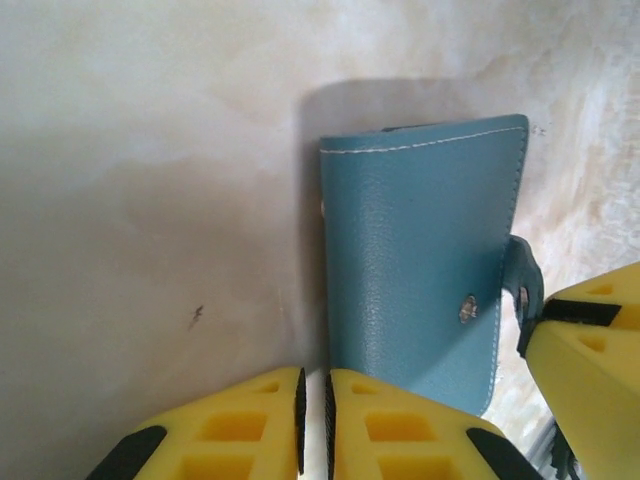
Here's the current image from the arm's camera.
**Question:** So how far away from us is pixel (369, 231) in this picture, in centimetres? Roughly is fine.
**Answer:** 8 cm

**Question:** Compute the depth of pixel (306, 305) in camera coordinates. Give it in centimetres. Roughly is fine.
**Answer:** 9 cm

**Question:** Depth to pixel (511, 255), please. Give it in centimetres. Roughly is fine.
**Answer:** 12 cm

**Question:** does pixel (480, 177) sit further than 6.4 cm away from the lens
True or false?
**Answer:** True

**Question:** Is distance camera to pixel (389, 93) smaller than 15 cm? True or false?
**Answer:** True

